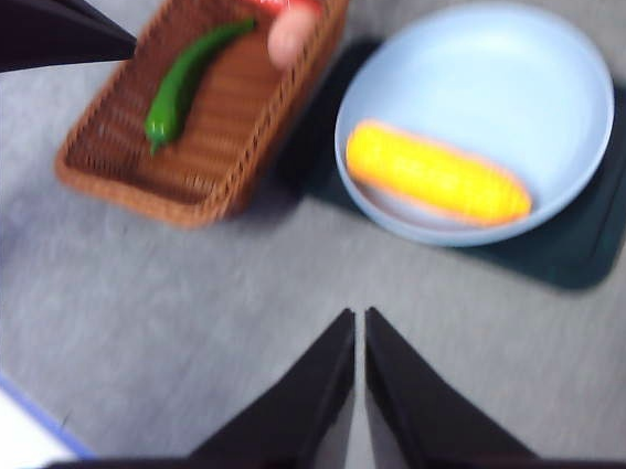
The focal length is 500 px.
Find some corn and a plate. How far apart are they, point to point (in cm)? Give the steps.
Corn: pixel (453, 182), depth ≈ 33.1 cm
Plate: pixel (501, 82), depth ≈ 39.7 cm
Difference in the image plane ≈ 9.7 cm
Depth difference = 39.7 - 33.1 = 6.6 cm
Straight-line distance = √(difference in the image plane² + depth difference²) = √(9.7² + 6.6²) = 11.7 cm
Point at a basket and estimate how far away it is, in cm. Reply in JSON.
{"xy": [198, 181], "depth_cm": 43.6}
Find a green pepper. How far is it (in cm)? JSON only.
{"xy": [170, 105], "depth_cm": 45.3}
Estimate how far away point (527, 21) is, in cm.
38.9
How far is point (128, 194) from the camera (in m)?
0.38
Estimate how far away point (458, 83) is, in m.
0.41
